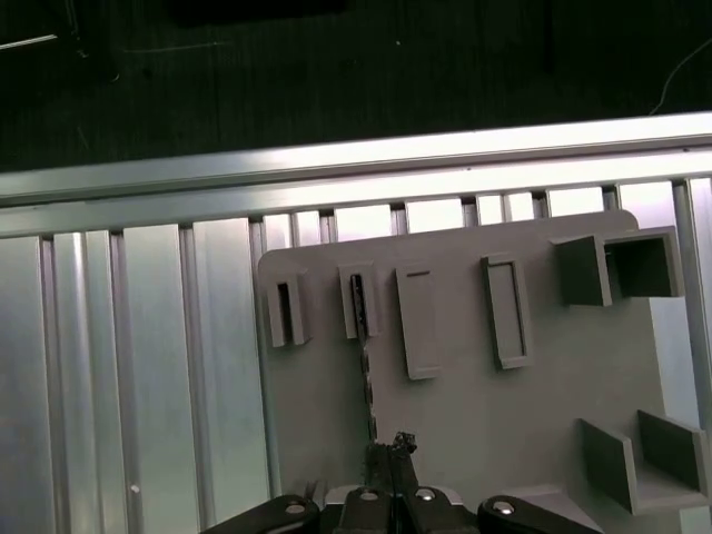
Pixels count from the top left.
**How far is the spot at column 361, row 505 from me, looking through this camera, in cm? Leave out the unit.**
10.8

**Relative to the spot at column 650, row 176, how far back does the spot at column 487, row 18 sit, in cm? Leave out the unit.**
82.5

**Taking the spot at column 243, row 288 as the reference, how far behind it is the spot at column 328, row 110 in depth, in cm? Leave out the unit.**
80.6

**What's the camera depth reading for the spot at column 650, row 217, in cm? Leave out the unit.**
24.5

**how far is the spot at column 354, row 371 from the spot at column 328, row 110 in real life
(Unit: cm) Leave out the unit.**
92.7

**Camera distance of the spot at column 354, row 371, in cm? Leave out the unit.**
23.7

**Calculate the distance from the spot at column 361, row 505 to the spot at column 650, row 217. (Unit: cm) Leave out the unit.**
23.2

